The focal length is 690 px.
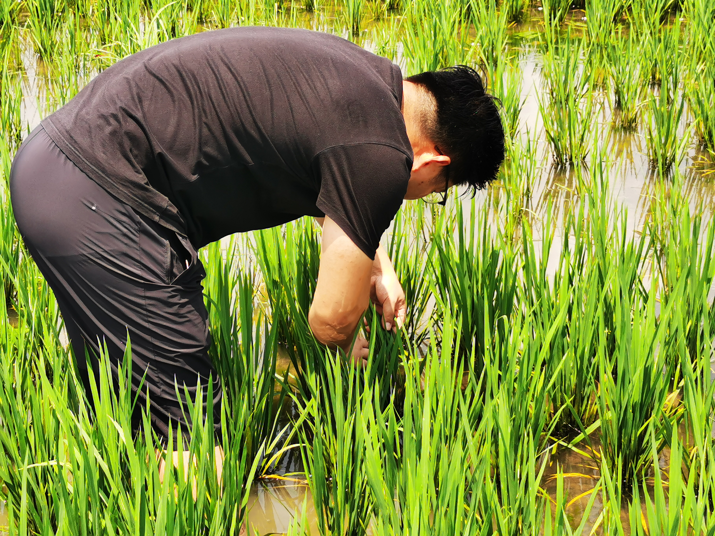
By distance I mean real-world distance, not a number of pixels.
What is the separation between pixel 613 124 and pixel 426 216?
1173mm

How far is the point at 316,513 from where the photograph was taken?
149 centimetres

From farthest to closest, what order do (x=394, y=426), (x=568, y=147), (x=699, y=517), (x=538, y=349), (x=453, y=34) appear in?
(x=453, y=34)
(x=568, y=147)
(x=538, y=349)
(x=394, y=426)
(x=699, y=517)

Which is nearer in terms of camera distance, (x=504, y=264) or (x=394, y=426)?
(x=394, y=426)

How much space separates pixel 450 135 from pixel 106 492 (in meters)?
1.00

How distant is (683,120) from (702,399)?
2.08m

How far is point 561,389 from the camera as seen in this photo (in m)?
1.70

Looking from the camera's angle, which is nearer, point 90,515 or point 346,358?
point 90,515

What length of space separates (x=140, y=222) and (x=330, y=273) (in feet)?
1.32

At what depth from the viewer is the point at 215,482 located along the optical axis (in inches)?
52.6

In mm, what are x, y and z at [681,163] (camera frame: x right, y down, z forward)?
(1383, -446, 2945)

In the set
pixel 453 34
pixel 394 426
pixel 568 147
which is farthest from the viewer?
pixel 453 34

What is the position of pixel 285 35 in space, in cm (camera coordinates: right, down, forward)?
(-15, -49, 144)

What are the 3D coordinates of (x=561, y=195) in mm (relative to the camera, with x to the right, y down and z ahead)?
(834, -299, 2830)

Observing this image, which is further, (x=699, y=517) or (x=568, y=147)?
(x=568, y=147)

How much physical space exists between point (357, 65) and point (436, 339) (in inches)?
38.8

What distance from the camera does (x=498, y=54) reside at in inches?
129

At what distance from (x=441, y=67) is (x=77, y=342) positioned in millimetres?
2390

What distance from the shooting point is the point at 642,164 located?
2.96 meters

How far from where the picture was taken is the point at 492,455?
5.13ft

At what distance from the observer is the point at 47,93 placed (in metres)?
3.58

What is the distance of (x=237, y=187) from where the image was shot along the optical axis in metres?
1.46

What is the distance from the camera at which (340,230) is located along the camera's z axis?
1346 mm
